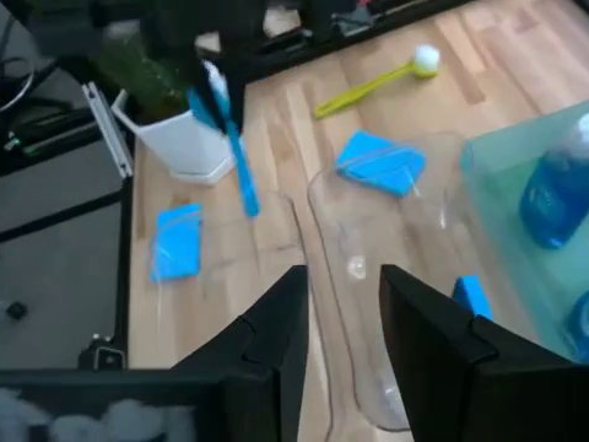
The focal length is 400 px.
Estimate depth: the spot at (x=286, y=82). [centimetres] -> 66.1
camera to the spot at (x=260, y=371) distance pls
[centimetres] -> 5.6
Distance of the spot at (x=260, y=371) relative to the spot at (x=317, y=168), in centimetres? -> 51.2
